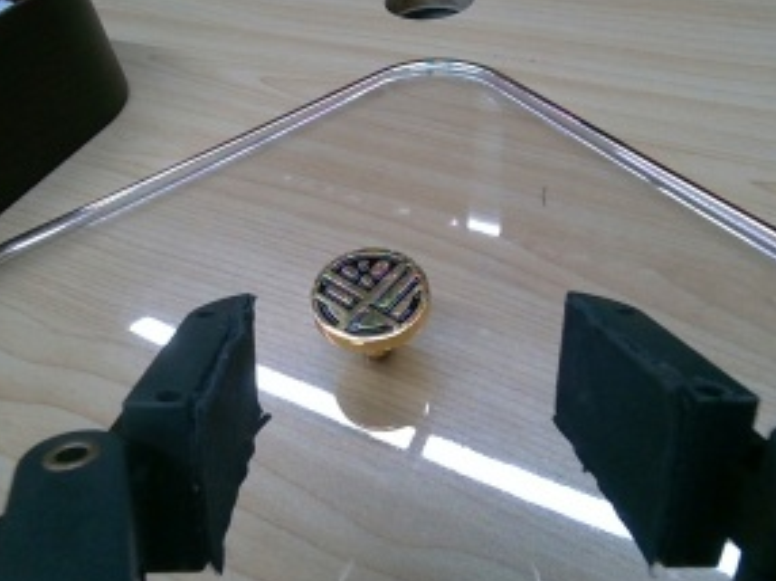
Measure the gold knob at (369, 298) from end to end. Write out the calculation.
True size ≈ 3.4 cm
Edge pixels: (318, 272), (423, 325)
Size in the image = √((423 - 318)² + (325 - 272)²) = 118 px
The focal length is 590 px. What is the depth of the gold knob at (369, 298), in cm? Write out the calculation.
Distance = focal length · true size / size in the image = 590 · 3.4 / 118 = 17.0 cm
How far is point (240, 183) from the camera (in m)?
0.244
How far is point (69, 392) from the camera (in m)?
0.187
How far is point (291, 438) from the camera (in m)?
0.168
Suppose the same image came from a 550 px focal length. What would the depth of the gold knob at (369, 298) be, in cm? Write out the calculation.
Distance = focal length · true size / size in the image = 550 · 3.4 / 118 = 15.8 cm
